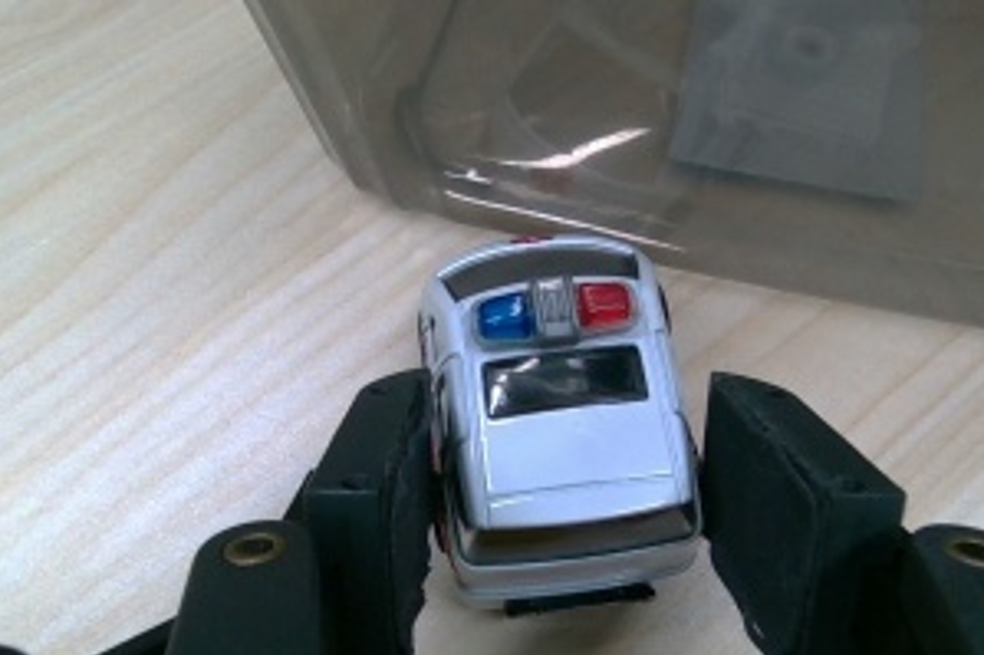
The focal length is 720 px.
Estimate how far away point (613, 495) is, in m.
0.09
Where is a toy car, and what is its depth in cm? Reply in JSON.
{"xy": [564, 455], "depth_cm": 8.7}
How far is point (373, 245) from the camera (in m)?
0.15
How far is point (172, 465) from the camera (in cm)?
13.0
